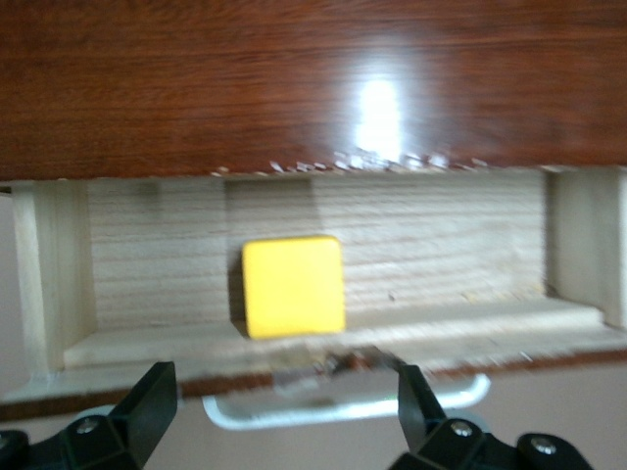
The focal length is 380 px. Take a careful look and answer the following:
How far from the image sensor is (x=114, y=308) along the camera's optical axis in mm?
230

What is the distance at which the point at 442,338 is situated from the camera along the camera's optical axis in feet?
0.700

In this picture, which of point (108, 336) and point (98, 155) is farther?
point (108, 336)

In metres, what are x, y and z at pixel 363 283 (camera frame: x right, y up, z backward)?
(0.031, -0.030, -0.246)

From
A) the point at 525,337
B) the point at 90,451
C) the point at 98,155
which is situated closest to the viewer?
the point at 90,451

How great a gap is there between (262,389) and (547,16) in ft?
0.689

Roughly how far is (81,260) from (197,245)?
6.4 centimetres

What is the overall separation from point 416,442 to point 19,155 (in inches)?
6.91

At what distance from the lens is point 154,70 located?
0.148 metres

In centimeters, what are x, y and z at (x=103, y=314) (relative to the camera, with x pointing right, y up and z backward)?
(-13.0, -4.8, -23.0)

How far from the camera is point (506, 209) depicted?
25.6cm

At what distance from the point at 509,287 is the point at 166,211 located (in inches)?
9.12

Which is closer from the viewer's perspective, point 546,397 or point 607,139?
point 607,139

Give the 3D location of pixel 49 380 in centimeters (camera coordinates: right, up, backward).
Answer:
(-12.4, -6.7, -17.5)

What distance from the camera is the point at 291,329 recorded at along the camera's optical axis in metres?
0.201

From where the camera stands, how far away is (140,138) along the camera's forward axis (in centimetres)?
14.8

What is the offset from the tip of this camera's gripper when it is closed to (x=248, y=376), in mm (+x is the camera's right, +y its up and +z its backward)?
(-21, -6, -12)

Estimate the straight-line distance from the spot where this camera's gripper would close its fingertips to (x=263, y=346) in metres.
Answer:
0.037

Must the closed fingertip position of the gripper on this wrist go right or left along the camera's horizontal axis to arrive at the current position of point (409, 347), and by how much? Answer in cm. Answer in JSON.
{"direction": "right", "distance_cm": 6.1}

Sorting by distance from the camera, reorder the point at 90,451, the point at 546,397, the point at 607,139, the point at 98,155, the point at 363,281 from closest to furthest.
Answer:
1. the point at 90,451
2. the point at 98,155
3. the point at 607,139
4. the point at 363,281
5. the point at 546,397

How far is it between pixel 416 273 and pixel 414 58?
138 mm

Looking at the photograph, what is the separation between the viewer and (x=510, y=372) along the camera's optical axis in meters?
0.188

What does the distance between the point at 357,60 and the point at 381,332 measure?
13.9 cm

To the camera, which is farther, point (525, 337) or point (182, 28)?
point (525, 337)

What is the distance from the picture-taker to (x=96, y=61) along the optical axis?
0.480 ft

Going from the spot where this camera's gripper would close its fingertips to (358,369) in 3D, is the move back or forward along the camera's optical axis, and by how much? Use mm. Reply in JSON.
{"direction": "forward", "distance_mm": 31}

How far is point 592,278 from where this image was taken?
232 millimetres
